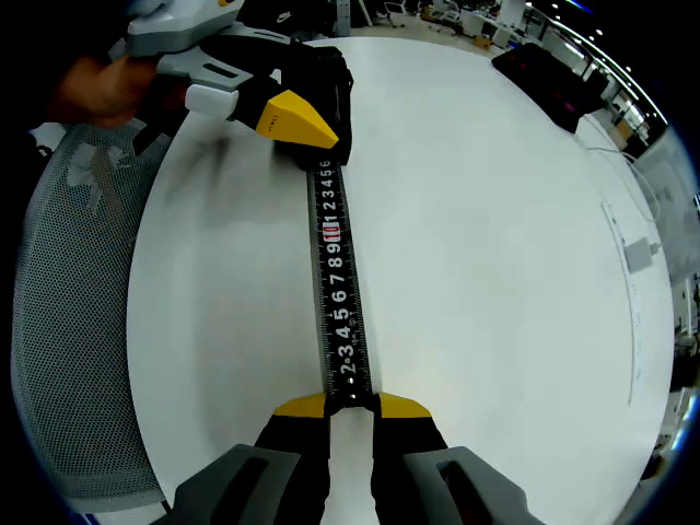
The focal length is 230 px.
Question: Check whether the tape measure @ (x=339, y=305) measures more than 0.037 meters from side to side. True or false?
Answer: False.

